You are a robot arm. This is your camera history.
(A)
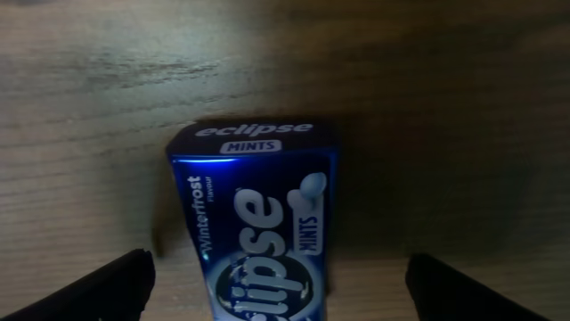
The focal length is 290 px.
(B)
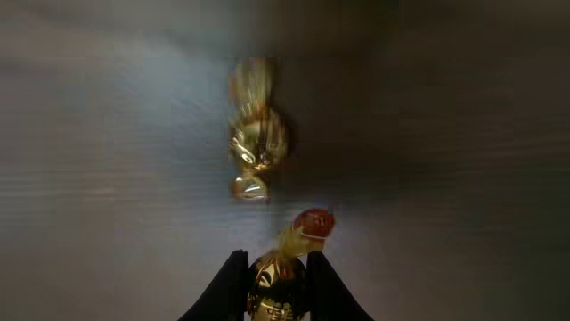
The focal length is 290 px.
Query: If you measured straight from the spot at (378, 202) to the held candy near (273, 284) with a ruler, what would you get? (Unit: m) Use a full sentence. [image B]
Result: The spot at (378, 202) and the held candy near (273, 284) are 0.069 m apart.
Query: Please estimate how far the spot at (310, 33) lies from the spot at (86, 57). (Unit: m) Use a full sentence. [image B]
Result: The spot at (310, 33) and the spot at (86, 57) are 0.085 m apart.
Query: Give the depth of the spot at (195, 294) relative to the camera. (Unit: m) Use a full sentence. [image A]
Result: In camera coordinates, the spot at (195, 294) has a depth of 0.111 m.
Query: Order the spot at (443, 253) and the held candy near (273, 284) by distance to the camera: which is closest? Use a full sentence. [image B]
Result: Between the held candy near (273, 284) and the spot at (443, 253), the nearer to the camera turns out to be the held candy near (273, 284).
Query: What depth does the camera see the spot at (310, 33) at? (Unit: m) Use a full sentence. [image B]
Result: The estimated depth of the spot at (310, 33) from the camera is 0.106 m.
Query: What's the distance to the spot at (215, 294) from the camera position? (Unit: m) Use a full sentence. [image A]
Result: The spot at (215, 294) lies at roughly 0.081 m from the camera.
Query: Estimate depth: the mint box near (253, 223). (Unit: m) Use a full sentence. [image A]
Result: The mint box near (253, 223) appears at a camera distance of 0.070 m.
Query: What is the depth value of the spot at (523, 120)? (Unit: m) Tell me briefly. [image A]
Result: The depth at the spot at (523, 120) is 0.084 m.
